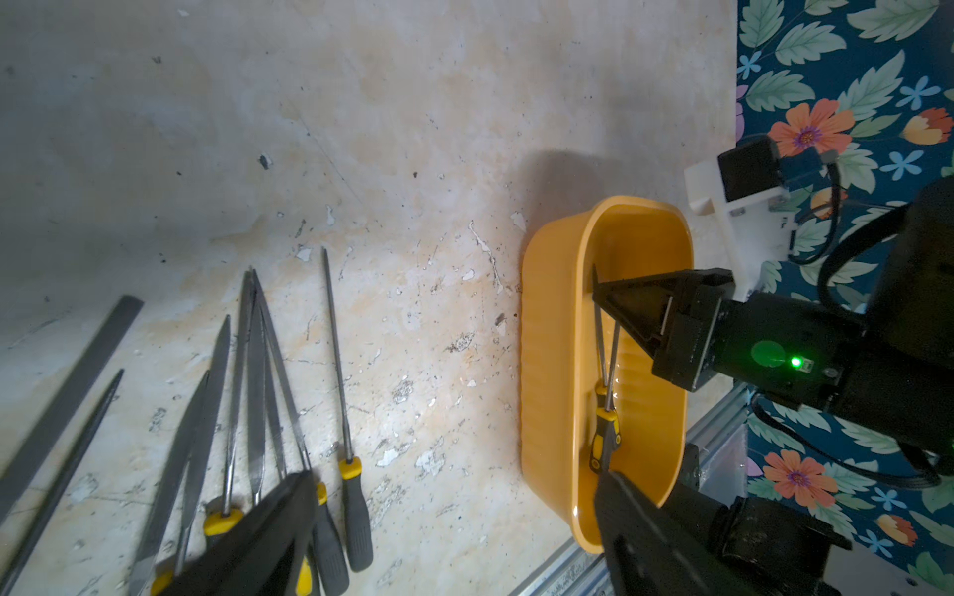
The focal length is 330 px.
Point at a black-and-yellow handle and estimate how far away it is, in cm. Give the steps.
Position in the image: (356, 507)
Endpoints: (351, 461), (361, 570)
Span in the image = sqrt((361 - 351)**2 + (570 - 461)**2) = 109 px
Real span ~ 6.1 cm
Distance = focal length * real span / span in the image = 330 * 6.1 / 109 = 18.5 cm
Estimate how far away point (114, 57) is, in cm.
14.0
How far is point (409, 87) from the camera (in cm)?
21.3
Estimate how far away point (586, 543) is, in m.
0.23
